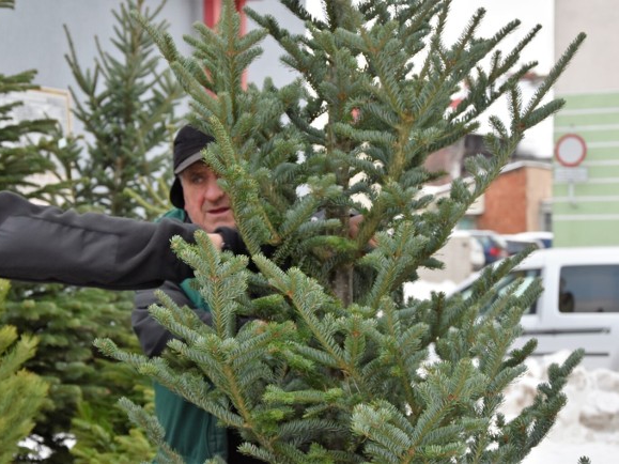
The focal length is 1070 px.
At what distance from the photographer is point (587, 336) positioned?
11511mm

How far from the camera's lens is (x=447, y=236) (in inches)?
82.9

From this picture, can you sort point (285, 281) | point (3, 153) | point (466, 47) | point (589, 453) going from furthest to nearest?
point (589, 453)
point (3, 153)
point (466, 47)
point (285, 281)

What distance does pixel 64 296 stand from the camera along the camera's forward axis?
5305mm

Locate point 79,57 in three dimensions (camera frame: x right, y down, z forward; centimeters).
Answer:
(-180, -137, 835)

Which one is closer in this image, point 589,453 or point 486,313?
point 486,313

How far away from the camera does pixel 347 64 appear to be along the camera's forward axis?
207 centimetres

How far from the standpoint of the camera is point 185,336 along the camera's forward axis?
1.82 metres

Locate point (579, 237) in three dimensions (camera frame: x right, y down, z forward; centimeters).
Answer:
(449, 10, 1765)

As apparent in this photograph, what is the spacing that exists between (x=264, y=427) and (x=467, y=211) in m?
0.61

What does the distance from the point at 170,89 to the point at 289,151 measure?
15.4ft

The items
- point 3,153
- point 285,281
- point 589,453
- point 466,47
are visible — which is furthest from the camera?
point 589,453

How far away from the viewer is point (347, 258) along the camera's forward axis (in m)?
2.13

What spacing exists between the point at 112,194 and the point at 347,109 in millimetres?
4309

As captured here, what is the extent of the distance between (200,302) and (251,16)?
0.73m

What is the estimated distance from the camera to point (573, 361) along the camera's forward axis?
224cm

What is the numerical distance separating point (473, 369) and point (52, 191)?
3895 millimetres

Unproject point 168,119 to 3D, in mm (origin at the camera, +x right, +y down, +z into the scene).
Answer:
(-888, -710, 6716)

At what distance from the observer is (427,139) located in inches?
76.7

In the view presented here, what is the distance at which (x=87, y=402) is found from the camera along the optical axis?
5069mm

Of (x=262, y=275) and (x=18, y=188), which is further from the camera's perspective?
(x=18, y=188)

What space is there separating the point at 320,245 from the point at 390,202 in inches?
6.5
